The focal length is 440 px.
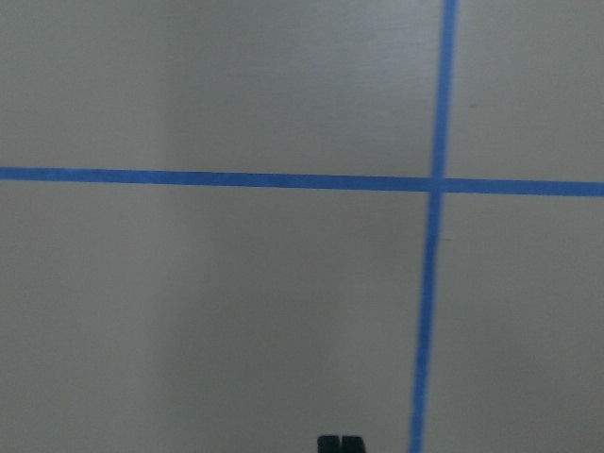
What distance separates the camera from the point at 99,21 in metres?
0.321

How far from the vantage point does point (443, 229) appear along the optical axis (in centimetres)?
30.9

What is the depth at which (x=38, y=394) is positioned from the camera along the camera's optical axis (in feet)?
1.039

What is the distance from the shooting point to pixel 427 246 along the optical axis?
0.309m

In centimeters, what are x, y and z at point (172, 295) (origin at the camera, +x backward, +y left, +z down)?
(-31.5, 9.2, 5.0)

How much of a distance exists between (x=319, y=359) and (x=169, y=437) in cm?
12.1

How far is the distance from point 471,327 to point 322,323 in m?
0.104

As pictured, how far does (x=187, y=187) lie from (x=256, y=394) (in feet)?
0.512

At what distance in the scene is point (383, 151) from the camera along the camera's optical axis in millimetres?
312

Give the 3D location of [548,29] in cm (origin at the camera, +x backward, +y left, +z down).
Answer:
(-31.0, -17.7, -14.0)

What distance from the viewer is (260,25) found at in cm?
31.7

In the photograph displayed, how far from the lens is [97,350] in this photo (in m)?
0.316

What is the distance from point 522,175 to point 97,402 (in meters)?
0.344

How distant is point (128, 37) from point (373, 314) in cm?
26.8

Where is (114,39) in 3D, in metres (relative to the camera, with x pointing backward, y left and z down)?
(-0.320, 0.136, -0.137)

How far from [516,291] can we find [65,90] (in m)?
0.356

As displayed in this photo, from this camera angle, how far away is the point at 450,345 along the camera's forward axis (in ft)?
1.005

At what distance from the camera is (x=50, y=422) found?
0.316 m
